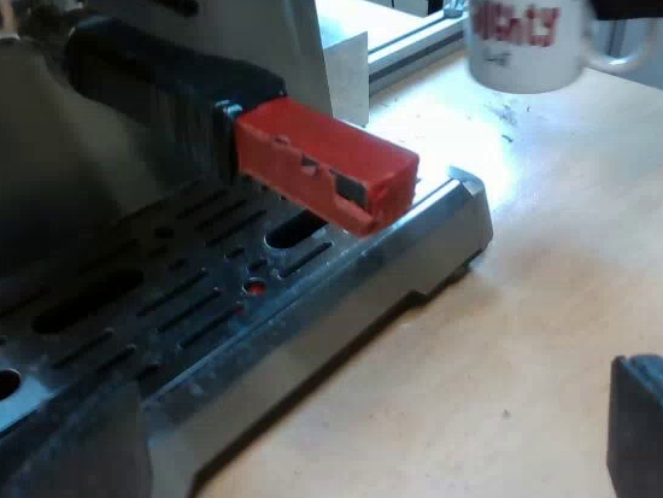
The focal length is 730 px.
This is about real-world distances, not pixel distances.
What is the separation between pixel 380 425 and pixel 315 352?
1.83 inches

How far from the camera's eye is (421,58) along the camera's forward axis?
669 millimetres

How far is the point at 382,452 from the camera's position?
13.23 inches

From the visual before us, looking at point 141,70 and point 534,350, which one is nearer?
point 141,70

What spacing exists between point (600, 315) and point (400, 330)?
0.372ft

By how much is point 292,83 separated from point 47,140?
0.158 metres

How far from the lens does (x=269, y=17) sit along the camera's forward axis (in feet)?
1.350

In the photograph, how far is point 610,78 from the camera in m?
0.653

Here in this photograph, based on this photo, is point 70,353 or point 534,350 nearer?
point 70,353

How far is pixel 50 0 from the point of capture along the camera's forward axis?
0.768 feet

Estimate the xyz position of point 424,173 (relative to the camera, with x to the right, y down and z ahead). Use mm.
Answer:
(55, -45, 429)

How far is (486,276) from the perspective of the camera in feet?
1.427

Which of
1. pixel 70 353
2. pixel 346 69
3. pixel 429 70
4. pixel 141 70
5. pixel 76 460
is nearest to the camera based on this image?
pixel 76 460

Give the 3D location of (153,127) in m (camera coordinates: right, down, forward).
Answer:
(-0.050, -0.034, 0.209)

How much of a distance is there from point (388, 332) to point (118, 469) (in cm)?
29.9

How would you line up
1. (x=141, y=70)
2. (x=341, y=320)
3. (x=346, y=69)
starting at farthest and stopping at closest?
(x=346, y=69) → (x=341, y=320) → (x=141, y=70)

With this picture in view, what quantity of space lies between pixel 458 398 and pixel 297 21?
0.234 m

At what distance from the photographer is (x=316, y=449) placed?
0.338 meters

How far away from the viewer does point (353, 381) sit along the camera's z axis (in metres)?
0.371

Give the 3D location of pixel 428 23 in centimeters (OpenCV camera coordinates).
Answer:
(9.1, -21.1, 68.7)

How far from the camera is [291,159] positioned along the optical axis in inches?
7.00

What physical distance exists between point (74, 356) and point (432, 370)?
0.172 metres

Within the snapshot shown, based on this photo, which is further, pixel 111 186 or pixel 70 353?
pixel 111 186
